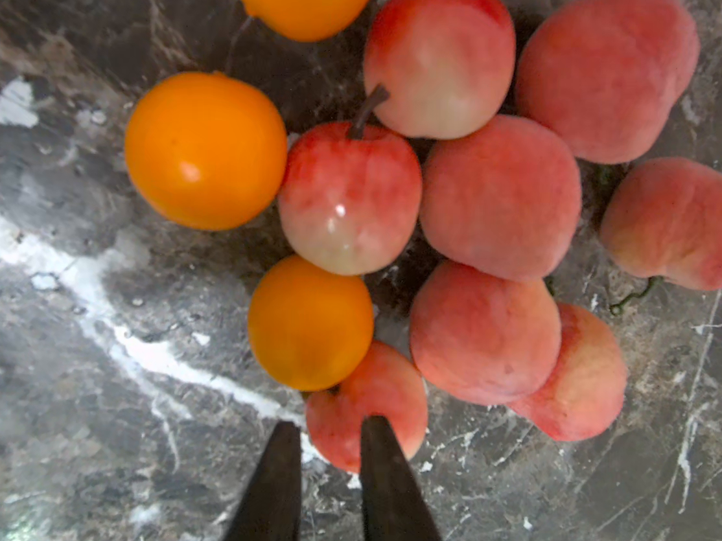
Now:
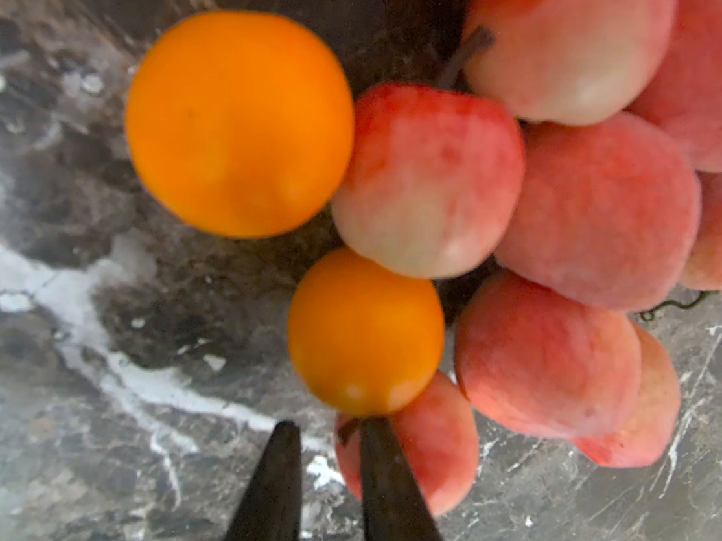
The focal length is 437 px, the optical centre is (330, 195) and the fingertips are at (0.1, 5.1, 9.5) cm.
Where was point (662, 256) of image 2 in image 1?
[540, 227]
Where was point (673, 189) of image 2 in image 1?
[546, 173]
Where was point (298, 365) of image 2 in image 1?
[254, 344]
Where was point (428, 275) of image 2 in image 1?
[352, 272]
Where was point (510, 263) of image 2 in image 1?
[439, 247]
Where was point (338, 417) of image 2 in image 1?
[301, 390]
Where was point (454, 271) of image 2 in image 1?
[372, 268]
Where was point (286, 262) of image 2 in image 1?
[255, 254]
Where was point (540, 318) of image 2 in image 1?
[466, 293]
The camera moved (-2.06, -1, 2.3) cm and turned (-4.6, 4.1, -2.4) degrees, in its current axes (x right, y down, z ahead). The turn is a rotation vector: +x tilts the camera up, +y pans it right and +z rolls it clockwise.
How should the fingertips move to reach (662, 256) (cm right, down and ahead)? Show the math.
Same point in image 1: (540, 227)
Lens distortion: small
Without the rotation = (540, 227) rotated by (4.6, -4.1, 2.4) degrees = (501, 199)
Shift in x = 501 − 662 = -161 px
Pixels from centre = 501 − 330 = 171 px
Depth = (focal length × move right − pixels from centre × move ahead) / shift = (437 × (-2.06) − 171 × 2.3) / (-161) = (-900.22 − 393.3) / (-161) = -1293.52 / (-161) = 8.0 cm
Right of the camera = (x − centre x) × depth / focal length = (662 − 330) × 8.0 / 437 = 6.1 cm
Down from the camera = (y − centre y) × depth / focal length = (256 − 195) × 8.0 / 437 = 1.1 cm
Offset = (right, down, depth) − fingertips = (6.1, 1.1, 8.0) − (0.1, 5.1, 9.5) = (6.0, -4.0, -1.5) cm
Would the fingertips close on that exact spot? no
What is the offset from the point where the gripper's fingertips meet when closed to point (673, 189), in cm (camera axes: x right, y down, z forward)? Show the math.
Same point in image 1: (546, 173)
Lens distortion: small
Without the rotation = (546, 173) rotated by (4.6, -4.1, 2.4) degrees = (511, 147)
Shift in x = 511 − 673 = -162 px
Pixels from centre = 511 − 330 = 181 px
Depth = (focal length × move right − pixels from centre × move ahead) / shift = (437 × (-2.06) − 181 × 2.3) / (-162) = (-900.22 − 416.3) / (-162) = -1316.52 / (-162) = 8.1 cm
Right of the camera = (x − centre x) × depth / focal length = (673 − 330) × 8.1 / 437 = 6.4 cm
Down from the camera = (y − centre y) × depth / focal length = (189 − 195) × 8.1 / 437 = -0.1 cm
Offset = (right, down, depth) − fingertips = (6.4, -0.1, 8.1) − (0.1, 5.1, 9.5) = (6.3, -5.2, -1.4) cm
Would the fingertips close on that exact spot? no
